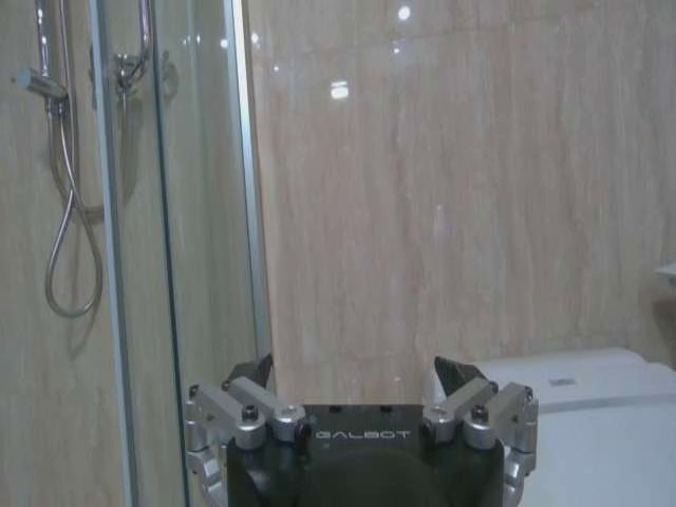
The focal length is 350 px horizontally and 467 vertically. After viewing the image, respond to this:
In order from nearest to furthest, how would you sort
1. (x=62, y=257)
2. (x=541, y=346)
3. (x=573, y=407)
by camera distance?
(x=573, y=407)
(x=541, y=346)
(x=62, y=257)

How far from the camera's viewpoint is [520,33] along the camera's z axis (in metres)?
0.862

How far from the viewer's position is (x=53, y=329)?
921 mm

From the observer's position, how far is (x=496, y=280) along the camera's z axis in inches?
32.73

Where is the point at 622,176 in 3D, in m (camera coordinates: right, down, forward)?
(0.683, -0.146, 0.819)

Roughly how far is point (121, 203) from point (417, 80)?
71.9 centimetres

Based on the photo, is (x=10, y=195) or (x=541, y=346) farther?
(x=10, y=195)

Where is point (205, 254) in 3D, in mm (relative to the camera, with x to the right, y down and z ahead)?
(-259, -5, 655)

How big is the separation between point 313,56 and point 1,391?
3.536ft

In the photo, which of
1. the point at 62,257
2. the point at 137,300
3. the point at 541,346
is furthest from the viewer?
the point at 62,257

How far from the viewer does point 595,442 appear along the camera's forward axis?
0.448 metres

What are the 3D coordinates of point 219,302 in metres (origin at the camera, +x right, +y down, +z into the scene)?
(-0.258, 0.072, 0.724)

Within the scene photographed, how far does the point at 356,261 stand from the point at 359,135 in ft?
0.795

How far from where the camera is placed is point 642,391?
1.702 feet

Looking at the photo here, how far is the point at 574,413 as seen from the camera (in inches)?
19.45

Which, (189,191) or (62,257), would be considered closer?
(189,191)

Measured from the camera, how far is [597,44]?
844 mm

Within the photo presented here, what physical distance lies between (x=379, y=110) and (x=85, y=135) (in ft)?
2.574

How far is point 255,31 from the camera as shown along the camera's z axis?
907 millimetres

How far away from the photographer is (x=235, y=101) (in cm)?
85.3

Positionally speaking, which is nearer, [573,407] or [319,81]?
[573,407]

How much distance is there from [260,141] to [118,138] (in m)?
0.492

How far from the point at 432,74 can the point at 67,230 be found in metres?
1.025
